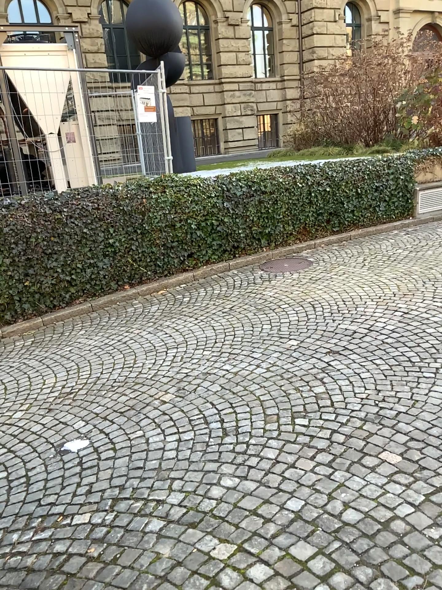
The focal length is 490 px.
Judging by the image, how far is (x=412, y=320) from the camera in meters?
4.56

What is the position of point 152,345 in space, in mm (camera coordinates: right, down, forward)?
(-677, 569, 4863)

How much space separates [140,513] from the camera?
2.43m

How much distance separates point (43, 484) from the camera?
9.41 feet

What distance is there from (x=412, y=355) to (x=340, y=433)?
4.34 ft

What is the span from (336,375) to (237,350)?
1.05m

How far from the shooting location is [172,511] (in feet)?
7.89

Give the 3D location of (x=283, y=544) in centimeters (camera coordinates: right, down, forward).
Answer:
(27, 109, 209)

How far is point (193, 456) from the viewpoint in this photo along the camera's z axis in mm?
2887

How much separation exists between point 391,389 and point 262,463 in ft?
3.89

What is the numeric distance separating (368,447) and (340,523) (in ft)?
2.11

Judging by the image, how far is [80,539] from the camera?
2.32 metres

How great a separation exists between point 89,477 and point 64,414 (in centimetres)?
98

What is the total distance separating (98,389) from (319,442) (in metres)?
2.02

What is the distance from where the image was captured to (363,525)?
2.14 m

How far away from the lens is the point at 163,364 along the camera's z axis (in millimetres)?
4391

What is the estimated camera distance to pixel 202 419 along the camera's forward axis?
131 inches

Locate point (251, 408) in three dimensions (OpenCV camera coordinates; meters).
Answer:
(0.21, 0.83, 3.38)
